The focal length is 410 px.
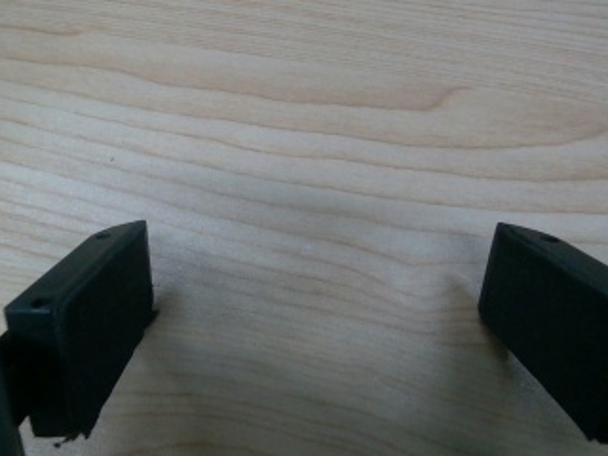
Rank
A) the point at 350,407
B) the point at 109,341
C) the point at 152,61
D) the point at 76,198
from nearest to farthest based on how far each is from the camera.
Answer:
the point at 109,341 → the point at 350,407 → the point at 76,198 → the point at 152,61

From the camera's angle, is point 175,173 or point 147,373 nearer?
point 147,373

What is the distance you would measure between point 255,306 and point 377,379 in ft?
0.106

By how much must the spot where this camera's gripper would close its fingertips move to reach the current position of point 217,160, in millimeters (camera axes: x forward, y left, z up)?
(7, 26, 26)

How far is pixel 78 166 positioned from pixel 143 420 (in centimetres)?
7.4

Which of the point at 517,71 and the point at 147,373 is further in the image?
the point at 517,71

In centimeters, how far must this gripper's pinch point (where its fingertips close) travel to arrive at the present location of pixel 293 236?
0.6

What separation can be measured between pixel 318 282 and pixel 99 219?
6.1 centimetres

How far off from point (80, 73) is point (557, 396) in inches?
6.13

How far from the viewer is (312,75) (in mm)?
137

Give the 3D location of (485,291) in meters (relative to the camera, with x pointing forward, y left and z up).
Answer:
(0.098, -0.042, -0.015)

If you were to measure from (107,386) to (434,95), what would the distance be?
12.3 cm

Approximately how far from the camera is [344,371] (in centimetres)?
9.5

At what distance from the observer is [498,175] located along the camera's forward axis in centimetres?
12.2

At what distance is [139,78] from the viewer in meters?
0.133

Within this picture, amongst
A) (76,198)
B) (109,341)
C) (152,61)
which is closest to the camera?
(109,341)

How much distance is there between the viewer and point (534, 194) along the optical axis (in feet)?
0.393

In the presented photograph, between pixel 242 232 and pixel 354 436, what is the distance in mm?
55

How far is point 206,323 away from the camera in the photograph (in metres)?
0.098

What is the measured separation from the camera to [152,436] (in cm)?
8.6

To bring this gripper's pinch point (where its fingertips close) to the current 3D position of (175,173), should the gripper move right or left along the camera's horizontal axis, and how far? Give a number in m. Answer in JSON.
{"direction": "left", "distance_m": 0.038}

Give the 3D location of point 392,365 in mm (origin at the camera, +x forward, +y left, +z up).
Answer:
(96, -20, -32)

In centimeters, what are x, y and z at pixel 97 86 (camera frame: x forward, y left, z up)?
(13.1, 6.8, 4.7)

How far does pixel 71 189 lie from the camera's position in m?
0.112

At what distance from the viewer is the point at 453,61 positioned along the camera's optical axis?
14.4 centimetres

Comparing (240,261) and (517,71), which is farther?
(517,71)

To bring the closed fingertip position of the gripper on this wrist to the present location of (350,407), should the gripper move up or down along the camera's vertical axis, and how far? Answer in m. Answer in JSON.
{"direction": "down", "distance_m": 0.033}
